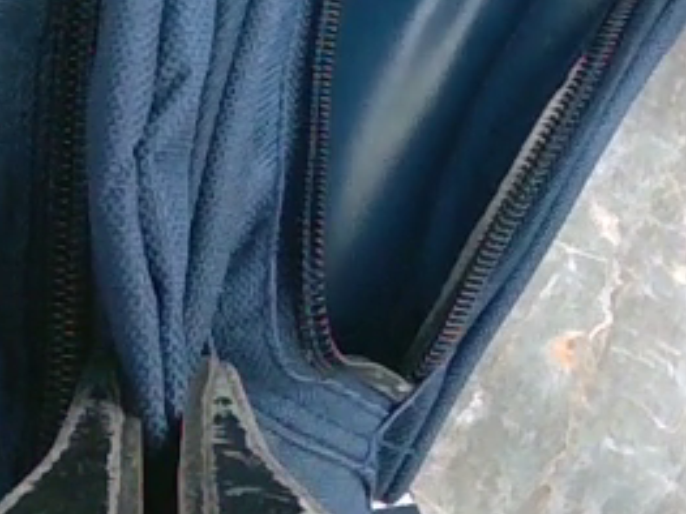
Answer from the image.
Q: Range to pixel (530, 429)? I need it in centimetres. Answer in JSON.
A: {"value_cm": 54.1}
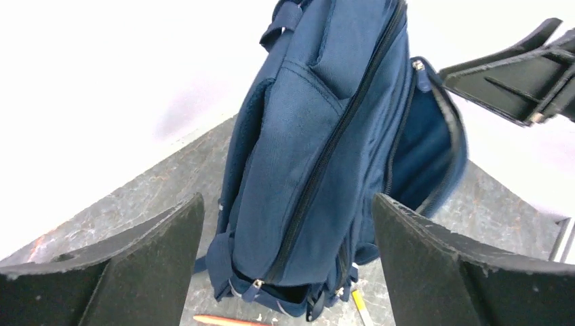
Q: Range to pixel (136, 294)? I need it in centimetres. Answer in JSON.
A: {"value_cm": 8.3}
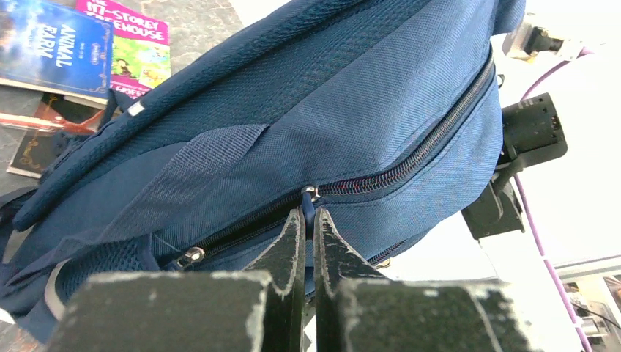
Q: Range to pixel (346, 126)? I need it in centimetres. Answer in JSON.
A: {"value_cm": 16.6}
